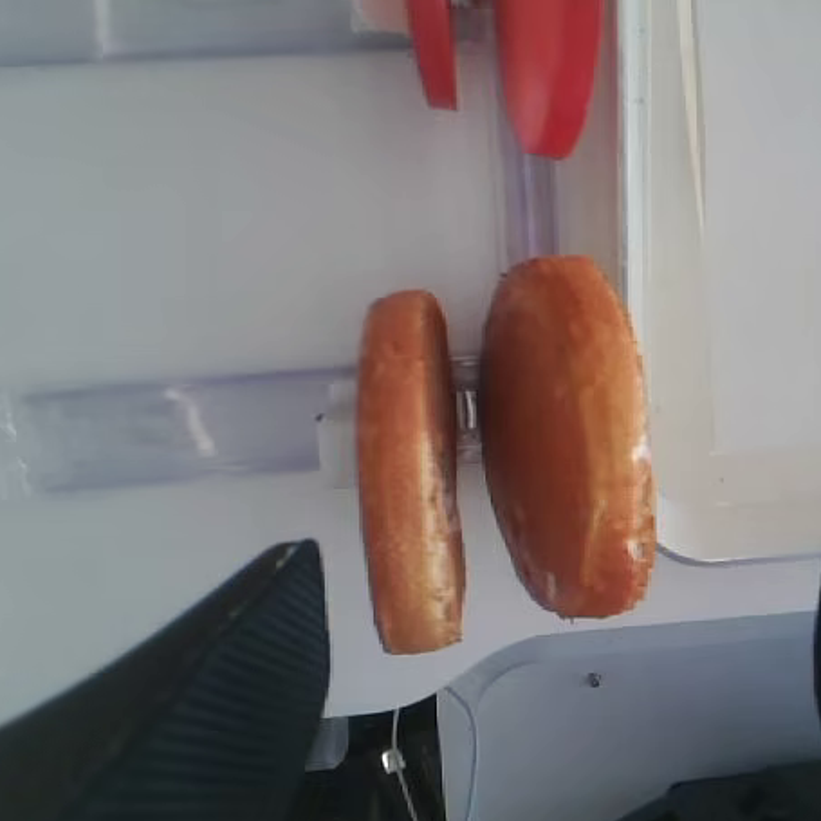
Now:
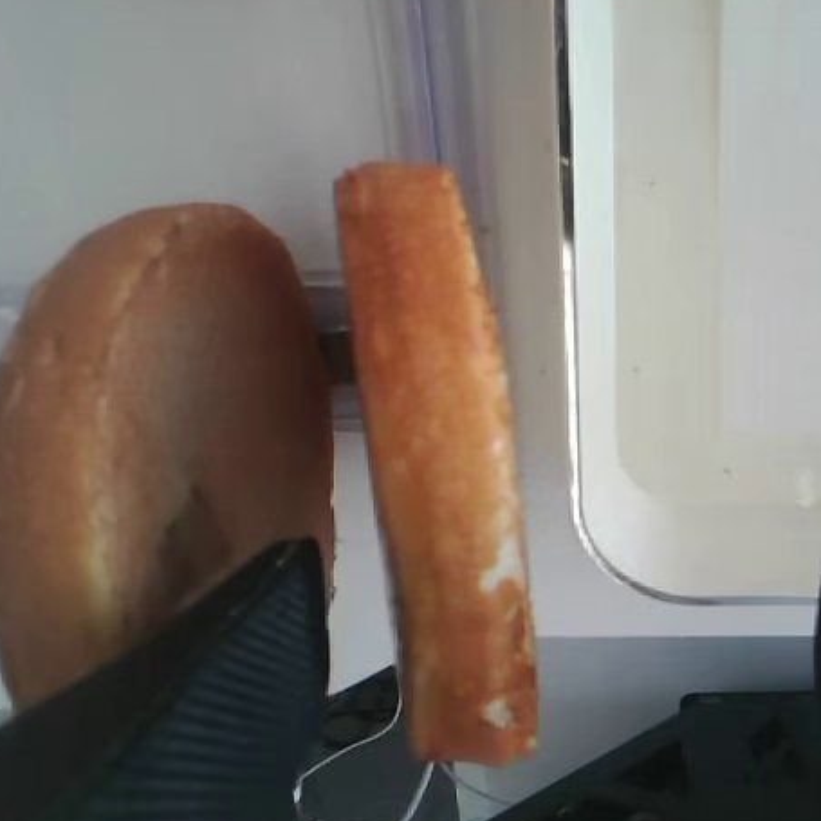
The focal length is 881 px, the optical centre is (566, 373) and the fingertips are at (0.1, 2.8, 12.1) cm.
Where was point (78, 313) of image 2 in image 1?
[400, 330]
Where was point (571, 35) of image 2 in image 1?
[627, 186]
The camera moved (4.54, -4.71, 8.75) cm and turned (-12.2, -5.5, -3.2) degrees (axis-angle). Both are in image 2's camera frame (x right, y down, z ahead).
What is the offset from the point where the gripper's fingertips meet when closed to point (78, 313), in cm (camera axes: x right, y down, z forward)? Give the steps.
Match in image 1: (400, 330)
Lens distortion: small
Corrected for the turn = (400, 330) rotated by (12.2, 5.5, 3.2) degrees = (490, 132)
Shift in x = 490 - 78 = 412 px
Pixels from centre = 490 - 566 = -76 px
Depth = (focal length × move right - pixels from centre × move ahead) / shift = (881 × 4.54 - (-76) × 8.75) / 412 = (3999.74 - (-665)) / 412 = 4664.74 / 412 = 11.3 cm
Right of the camera = (x - centre x) × depth / focal length = (78 - 566) × 11.3 / 881 = -6.3 cm
Down from the camera = (y - centre y) × depth / focal length = (313 - 373) × 11.3 / 881 = -0.8 cm
Offset = (right, down, depth) - fingertips = (-6.3, -0.8, 11.3) - (0.1, 2.8, 12.1) = (-6.4, -3.6, -0.8) cm
Between the fingers? no
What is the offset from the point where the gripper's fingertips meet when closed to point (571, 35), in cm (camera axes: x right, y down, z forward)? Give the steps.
Match in image 1: (627, 186)
Lens distortion: small
Corrected for the turn = (627, 186) rotated by (12.2, 5.5, 3.2) degrees = (738, -20)
Shift in x = 738 - 571 = 167 px
Pixels from centre = 738 - 566 = 172 px
Depth = (focal length × move right - pixels from centre × move ahead) / shift = (881 × 4.54 - 172 × 8.75) / 167 = (3999.74 - 1505) / 167 = 2494.74 / 167 = 14.9 cm
Right of the camera = (x - centre x) × depth / focal length = (571 - 566) × 14.9 / 881 = 0.1 cm
Down from the camera = (y - centre y) × depth / focal length = (35 - 373) × 14.9 / 881 = -5.7 cm
Offset = (right, down, depth) - fingertips = (0.1, -5.7, 14.9) - (0.1, 2.8, 12.1) = (0.0, -8.5, 2.8) cm
Between the fingers? no
